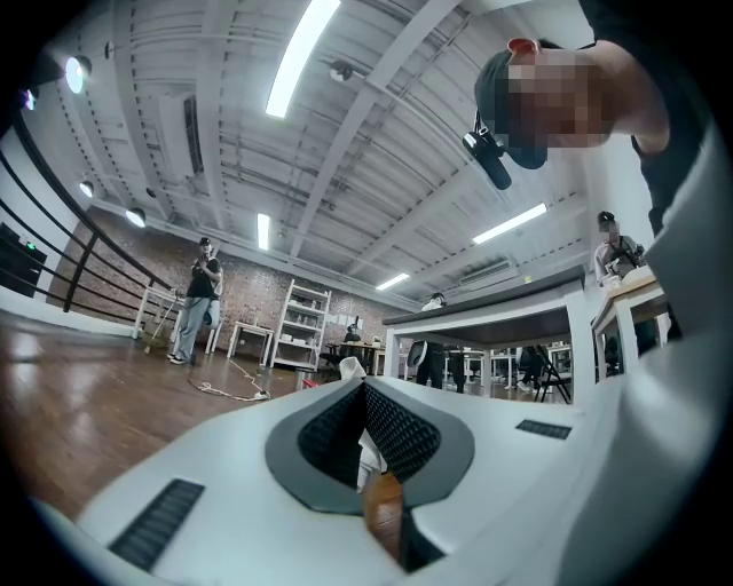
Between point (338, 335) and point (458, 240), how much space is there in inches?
152.22

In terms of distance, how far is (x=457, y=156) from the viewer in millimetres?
1791

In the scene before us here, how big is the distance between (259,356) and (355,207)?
12.780 feet

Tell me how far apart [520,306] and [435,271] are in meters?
4.251

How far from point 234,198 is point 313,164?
6.609 ft

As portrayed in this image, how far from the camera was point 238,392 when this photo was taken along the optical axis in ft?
4.368

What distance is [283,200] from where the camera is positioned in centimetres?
290.6

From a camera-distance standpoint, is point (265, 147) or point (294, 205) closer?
point (265, 147)

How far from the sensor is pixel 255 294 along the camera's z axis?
3.905m

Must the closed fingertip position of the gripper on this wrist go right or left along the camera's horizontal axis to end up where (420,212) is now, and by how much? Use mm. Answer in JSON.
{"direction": "right", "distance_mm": 905}

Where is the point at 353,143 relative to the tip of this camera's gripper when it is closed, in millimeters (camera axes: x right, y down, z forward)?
(-157, -1998, 1754)

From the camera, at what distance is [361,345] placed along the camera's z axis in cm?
273.7

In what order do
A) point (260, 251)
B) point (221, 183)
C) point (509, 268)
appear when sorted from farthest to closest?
point (260, 251), point (509, 268), point (221, 183)

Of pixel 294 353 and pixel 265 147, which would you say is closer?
pixel 265 147

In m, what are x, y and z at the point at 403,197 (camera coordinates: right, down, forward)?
(0.644, -1.558, 2.623)

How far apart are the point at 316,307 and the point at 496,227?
4.278 metres

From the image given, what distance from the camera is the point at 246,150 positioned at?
6.198 feet

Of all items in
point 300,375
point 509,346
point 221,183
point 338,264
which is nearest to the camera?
point 509,346

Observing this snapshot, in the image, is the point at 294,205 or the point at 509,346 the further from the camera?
the point at 294,205

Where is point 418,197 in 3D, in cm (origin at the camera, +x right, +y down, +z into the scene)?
(88.3, -154.4, 256.9)

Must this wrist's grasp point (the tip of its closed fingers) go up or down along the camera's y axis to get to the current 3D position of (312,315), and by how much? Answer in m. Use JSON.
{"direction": "down", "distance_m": 0.571}

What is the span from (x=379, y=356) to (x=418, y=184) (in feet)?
15.652

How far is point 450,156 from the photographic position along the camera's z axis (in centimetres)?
181.6

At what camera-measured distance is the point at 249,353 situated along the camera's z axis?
3.480m

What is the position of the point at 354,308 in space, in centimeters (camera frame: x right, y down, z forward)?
(-31.4, 52.5, 524.6)

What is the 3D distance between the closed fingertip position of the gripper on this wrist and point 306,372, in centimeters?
210.6

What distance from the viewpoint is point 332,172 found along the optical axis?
2.023 m
